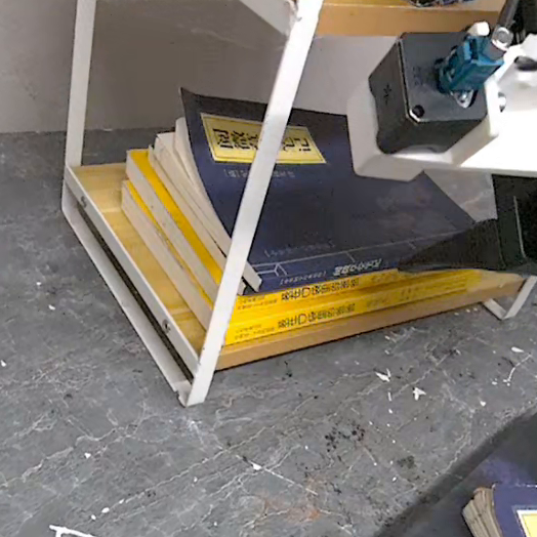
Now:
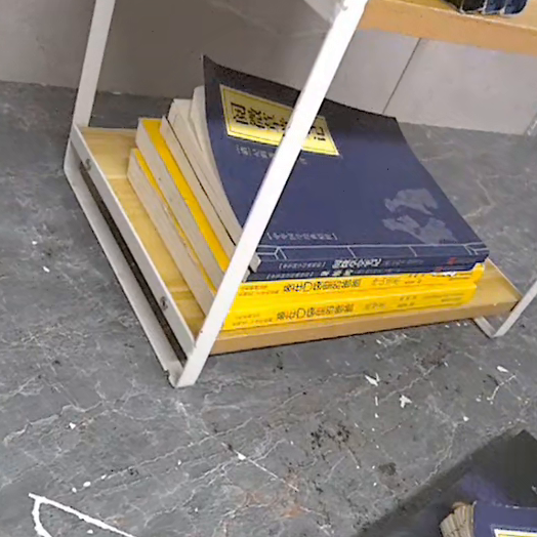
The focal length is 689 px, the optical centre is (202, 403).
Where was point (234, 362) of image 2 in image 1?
[242, 374]
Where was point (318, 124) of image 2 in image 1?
[296, 135]
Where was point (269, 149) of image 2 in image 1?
[245, 167]
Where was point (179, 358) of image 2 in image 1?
[187, 377]
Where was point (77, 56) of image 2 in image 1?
[64, 100]
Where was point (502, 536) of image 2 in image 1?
[526, 516]
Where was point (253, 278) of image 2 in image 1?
[250, 291]
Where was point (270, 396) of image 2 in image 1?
[281, 403]
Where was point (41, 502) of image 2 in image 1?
[62, 533]
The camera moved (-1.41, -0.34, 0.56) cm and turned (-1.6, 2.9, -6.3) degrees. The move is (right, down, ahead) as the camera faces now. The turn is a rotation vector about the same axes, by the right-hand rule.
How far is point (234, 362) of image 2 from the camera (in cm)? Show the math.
In image 1: (242, 374)
Lens distortion: small
Corrected for the turn = (242, 374) rotated by (1.6, -2.9, 6.3) degrees = (211, 357)
Parallax in x = 211 − 234 = -23 px
Pixels from centre = 211 − 202 = 9 px
Depth = (focal length × move right − pixels from centre × move ahead) ÷ parallax = (689 × (-1.41) − 9 × 0.56) ÷ (-23) = (-971.49 − 5.04) ÷ (-23) = -976.53 ÷ (-23) = 42.5 cm
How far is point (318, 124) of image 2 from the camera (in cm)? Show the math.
In image 1: (296, 135)
Lens distortion: small, but non-square pixels can throw off triangulation
Depth by eye ≈ 45.1 cm
